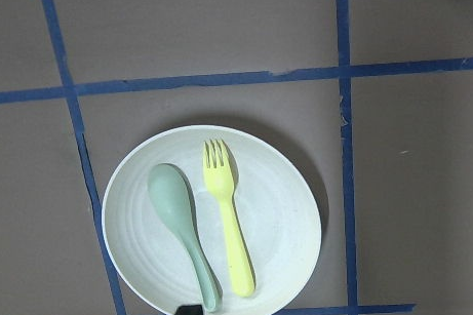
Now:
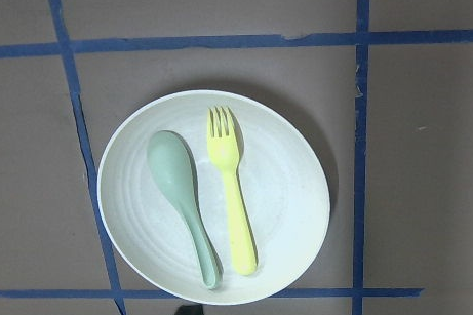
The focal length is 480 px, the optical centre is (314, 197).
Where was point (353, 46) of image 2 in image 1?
[336, 79]
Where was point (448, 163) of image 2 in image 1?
[432, 184]
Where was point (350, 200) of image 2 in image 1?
[341, 222]
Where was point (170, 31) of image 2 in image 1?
[166, 72]
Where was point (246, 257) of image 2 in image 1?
[245, 279]
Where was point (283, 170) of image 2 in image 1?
[276, 196]
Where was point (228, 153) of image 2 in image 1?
[223, 182]
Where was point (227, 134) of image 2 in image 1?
[222, 165]
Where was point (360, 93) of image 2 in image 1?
[345, 122]
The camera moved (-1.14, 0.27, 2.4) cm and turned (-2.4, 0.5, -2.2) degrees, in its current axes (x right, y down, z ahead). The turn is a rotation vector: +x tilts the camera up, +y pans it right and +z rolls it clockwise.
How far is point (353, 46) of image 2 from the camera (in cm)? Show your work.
Match in image 1: (336, 79)
Lens distortion: small
With the camera's turn undone = (336, 79) rotated by (2.4, -0.5, 2.2) degrees = (337, 58)
Disparity in x = 337 − 353 = -16 px
Pixels from centre = 337 − 314 = 23 px
Depth = (focal length × move right − pixels from centre × move ahead) ÷ disparity = (480 × (-1.14) − 23 × 2.4) ÷ (-16) = (-547.2 − 55.2) ÷ (-16) = -602.4 ÷ (-16) = 37.6 cm
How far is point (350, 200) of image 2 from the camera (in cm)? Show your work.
Match in image 1: (341, 222)
Lens distortion: small
With the camera's turn undone = (341, 222) rotated by (2.4, -0.5, 2.2) degrees = (336, 203)
Disparity in x = 336 − 350 = -14 px
Pixels from centre = 336 − 314 = 22 px
Depth = (focal length × move right − pixels from centre × move ahead) ÷ disparity = (480 × (-1.14) − 22 × 2.4) ÷ (-14) = (-547.2 − 52.8) ÷ (-14) = -600 ÷ (-14) = 42.9 cm
